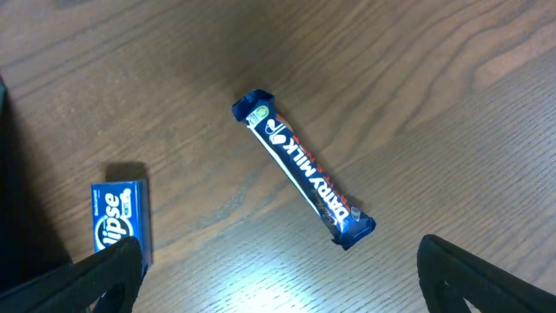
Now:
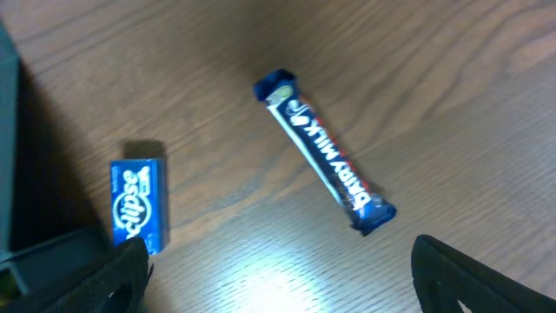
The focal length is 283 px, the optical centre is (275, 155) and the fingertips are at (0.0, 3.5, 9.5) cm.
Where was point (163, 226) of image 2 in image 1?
[146, 247]
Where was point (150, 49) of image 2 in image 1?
[131, 72]
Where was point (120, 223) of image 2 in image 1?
[102, 246]
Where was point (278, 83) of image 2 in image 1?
[256, 103]
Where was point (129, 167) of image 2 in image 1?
[110, 190]
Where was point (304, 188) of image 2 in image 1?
[286, 203]
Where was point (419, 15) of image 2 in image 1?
[388, 35]
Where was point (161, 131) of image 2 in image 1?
[142, 153]
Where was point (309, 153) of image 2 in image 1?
[288, 170]
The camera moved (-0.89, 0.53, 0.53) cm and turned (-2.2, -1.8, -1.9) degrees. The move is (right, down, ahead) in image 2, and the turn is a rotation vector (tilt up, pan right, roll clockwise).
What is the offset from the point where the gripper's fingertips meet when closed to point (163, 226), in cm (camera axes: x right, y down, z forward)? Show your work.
Match in image 1: (146, 247)
Lens distortion: small
Corrected for the turn = (146, 247) rotated by (2.2, 1.8, 1.9) degrees = (155, 230)
Shift in x = 155 − 163 = -8 px, too small to triangulate
Depth by eye ≈ 23.6 cm
Right of the camera = (x − centre x) × depth ÷ focal length = (163 − 275) × 23.6 ÷ 283 = -9.3 cm
Down from the camera = (y − centre y) × depth ÷ focal length = (226 − 155) × 23.6 ÷ 283 = 5.9 cm
From the fingertips = (right, down, depth) − fingertips = (-9.3, 5.9, 23.6) − (0.0, 3.5, 9.5) = (-9.3, 2.4, 14.1) cm
If I closed now, would that point be between the fingertips? no
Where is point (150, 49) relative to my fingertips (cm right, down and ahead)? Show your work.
Match in image 1: (131, 72)
Lens distortion: small
Corrected for the turn = (131, 72) rotated by (2.2, 1.8, 1.9) degrees = (143, 57)
Shift in y = 57 − 49 = 8 px, too small to triangulate
Depth by eye ≈ 24.6 cm
Right of the camera = (x − centre x) × depth ÷ focal length = (150 − 275) × 24.6 ÷ 283 = -10.9 cm
Down from the camera = (y − centre y) × depth ÷ focal length = (49 − 155) × 24.6 ÷ 283 = -9.2 cm
From the fingertips = (right, down, depth) − fingertips = (-10.9, -9.2, 24.6) − (0.0, 3.5, 9.5) = (-10.9, -12.7, 15.1) cm
If I closed now, would that point be between the fingertips? no
